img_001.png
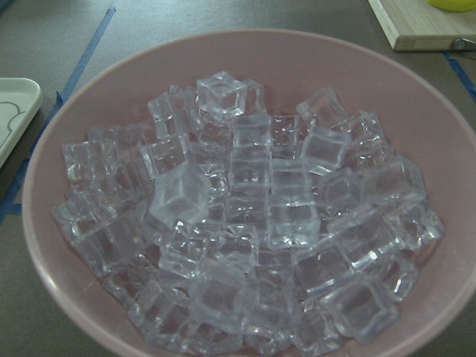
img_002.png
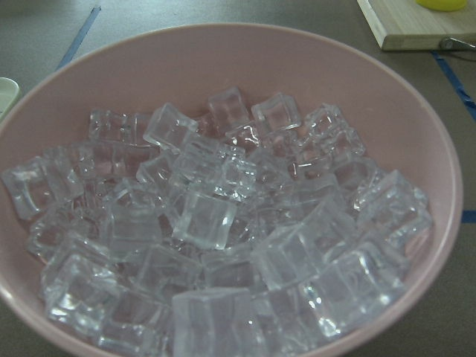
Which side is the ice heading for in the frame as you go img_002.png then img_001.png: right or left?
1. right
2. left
1.
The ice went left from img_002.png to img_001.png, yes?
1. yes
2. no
2.
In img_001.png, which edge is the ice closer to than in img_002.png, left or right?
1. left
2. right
2.
